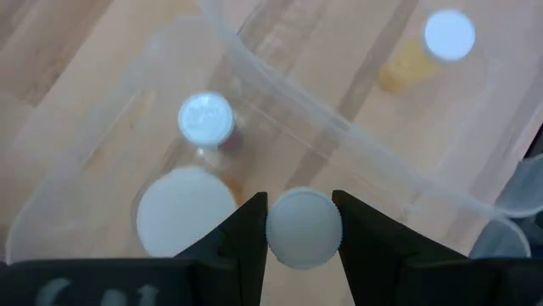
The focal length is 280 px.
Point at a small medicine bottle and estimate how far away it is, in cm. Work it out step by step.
Position in the image: (304, 229)
Edge pixels: (304, 188), (304, 269)
Size in pixels = 269 - 188 = 81 px
Physical size ≈ 2.7 cm
Depth = focal length * physical size / size in pixels = 280 * 2.7 / 81 = 9.3 cm
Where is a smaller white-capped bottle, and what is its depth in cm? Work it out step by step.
Position in the image: (205, 118)
Edge pixels: (178, 122), (235, 122)
Size in pixels = 235 - 178 = 57 px
Physical size ≈ 2.7 cm
Depth = focal length * physical size / size in pixels = 280 * 2.7 / 57 = 13.3 cm
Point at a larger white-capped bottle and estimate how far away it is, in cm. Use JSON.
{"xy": [186, 211], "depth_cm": 12.4}
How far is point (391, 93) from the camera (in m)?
0.206
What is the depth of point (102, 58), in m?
0.198
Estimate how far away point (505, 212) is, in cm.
20.5
